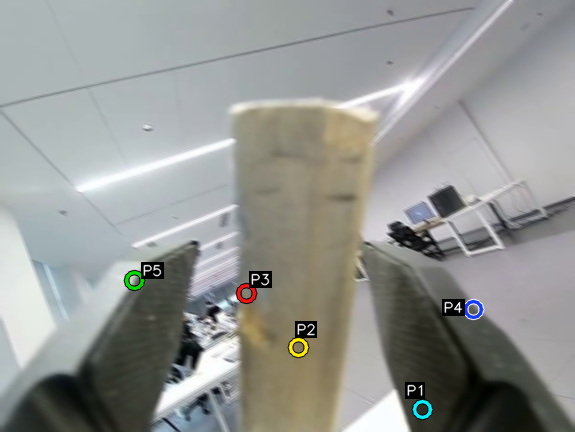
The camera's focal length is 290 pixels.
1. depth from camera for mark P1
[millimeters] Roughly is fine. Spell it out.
Sixty-seven millimetres.
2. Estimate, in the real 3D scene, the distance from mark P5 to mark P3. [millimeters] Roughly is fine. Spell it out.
Twenty-nine millimetres.
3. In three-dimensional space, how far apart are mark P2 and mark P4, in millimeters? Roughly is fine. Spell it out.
Forty-five millimetres.
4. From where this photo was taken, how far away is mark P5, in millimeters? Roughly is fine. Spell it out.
Sixty-seven millimetres.
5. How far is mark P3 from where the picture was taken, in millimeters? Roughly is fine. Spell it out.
Eighty-one millimetres.
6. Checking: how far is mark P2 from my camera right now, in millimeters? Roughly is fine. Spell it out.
Eighty-two millimetres.
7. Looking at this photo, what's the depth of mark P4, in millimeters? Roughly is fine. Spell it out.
Sixty-three millimetres.
